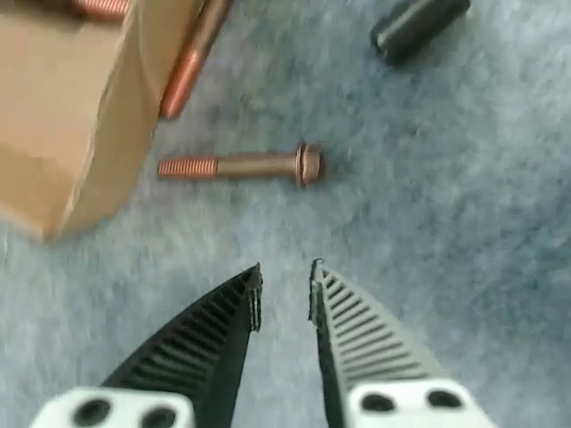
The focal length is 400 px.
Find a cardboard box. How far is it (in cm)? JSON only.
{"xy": [98, 116], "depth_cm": 14.4}
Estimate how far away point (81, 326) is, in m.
0.226
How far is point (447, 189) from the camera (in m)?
0.175
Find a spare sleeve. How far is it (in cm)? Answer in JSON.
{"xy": [419, 25], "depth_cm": 15.3}
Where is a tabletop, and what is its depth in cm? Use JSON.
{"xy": [464, 223], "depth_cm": 17.6}
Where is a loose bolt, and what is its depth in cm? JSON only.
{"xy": [241, 166], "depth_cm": 18.2}
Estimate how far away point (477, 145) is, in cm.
16.9
